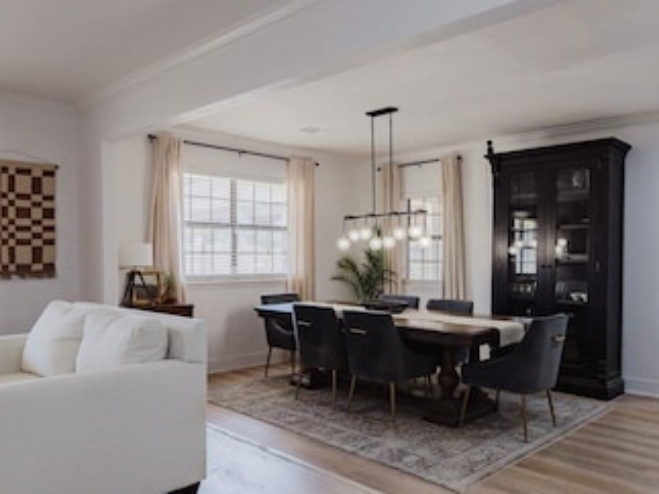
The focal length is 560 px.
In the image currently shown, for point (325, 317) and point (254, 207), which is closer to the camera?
point (325, 317)

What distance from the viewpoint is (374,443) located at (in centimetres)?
372

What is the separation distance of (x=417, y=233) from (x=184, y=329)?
2632 millimetres

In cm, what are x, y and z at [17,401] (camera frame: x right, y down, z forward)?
(-130, 64, 234)

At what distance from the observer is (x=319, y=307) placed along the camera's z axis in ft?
15.1

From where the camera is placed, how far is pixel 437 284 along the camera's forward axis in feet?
23.0

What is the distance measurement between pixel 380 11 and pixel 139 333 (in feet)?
6.52

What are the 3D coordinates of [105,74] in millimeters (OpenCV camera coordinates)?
(-1752, -1344, 4468)

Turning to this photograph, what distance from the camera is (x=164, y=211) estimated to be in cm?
570

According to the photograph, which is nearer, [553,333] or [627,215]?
[553,333]

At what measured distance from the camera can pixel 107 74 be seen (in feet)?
14.7

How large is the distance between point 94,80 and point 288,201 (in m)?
2.75

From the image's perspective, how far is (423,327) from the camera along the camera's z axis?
13.6 feet

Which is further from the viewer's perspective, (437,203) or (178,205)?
(437,203)

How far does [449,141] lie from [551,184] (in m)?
1.50

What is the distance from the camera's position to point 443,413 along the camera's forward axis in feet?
13.8

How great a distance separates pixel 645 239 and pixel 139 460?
15.7ft

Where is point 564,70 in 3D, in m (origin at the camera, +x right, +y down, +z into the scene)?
(1.68, -1.25, 3.95)

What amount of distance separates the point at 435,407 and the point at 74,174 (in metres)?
3.92

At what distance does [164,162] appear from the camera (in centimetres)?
569

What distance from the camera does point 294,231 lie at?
6.83 m

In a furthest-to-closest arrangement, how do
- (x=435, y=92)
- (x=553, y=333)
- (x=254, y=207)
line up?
1. (x=254, y=207)
2. (x=435, y=92)
3. (x=553, y=333)

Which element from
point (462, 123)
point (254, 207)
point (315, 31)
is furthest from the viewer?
point (254, 207)
